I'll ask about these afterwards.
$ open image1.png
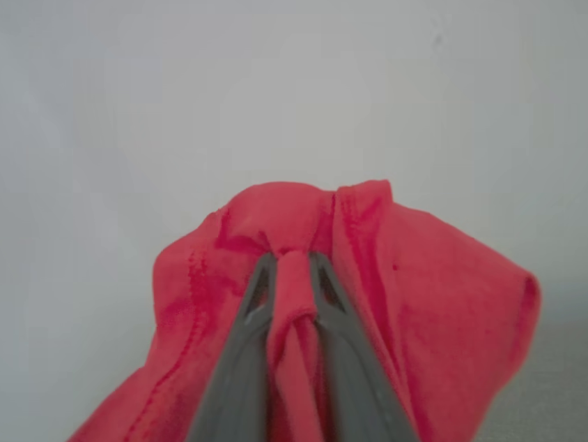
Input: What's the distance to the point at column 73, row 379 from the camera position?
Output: ~53.9 centimeters.
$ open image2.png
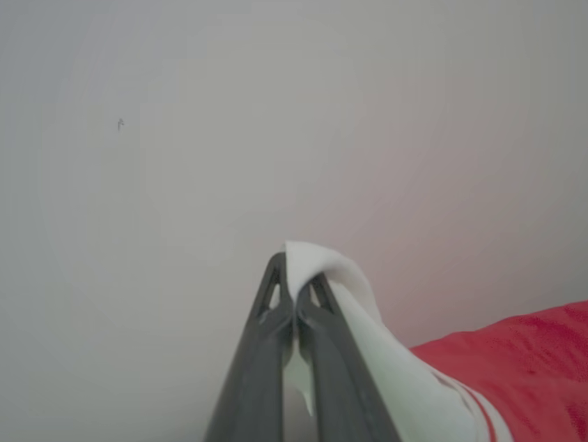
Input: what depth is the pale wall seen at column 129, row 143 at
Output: ~26.0 centimeters.
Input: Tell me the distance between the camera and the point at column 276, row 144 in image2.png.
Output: ~27.1 centimeters.
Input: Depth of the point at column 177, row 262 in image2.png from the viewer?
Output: ~30.1 centimeters.
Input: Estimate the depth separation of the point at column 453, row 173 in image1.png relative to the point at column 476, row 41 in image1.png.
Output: ~9.1 centimeters.
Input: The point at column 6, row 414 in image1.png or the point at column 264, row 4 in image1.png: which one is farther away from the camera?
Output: The point at column 6, row 414 in image1.png.
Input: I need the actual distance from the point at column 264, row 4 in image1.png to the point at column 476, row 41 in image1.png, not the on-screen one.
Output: ~23.6 centimeters.
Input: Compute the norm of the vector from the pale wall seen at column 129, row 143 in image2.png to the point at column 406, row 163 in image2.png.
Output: ~22.4 centimeters.
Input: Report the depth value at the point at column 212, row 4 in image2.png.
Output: ~23.2 centimeters.
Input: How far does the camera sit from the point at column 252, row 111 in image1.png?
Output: ~46.2 centimeters.
